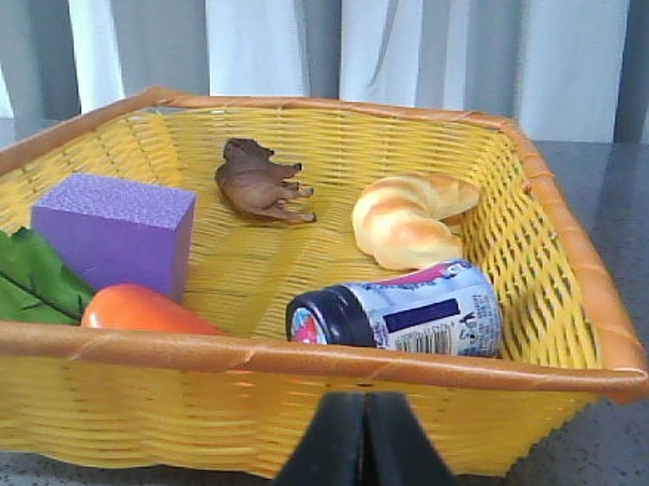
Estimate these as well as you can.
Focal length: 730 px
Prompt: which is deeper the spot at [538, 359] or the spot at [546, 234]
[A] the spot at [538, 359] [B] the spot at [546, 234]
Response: B

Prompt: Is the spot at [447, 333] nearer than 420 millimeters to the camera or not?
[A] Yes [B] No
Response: A

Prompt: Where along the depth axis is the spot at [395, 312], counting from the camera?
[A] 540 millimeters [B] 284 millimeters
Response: B

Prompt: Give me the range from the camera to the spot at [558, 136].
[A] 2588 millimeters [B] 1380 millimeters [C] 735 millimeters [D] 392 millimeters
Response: C

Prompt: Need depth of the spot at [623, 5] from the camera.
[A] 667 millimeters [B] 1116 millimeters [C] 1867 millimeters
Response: A

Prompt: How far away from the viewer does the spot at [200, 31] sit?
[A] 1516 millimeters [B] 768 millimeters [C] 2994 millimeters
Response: B

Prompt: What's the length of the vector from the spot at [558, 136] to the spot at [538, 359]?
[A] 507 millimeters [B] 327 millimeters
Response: A

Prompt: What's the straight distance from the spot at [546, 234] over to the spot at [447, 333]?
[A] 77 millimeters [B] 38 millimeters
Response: A

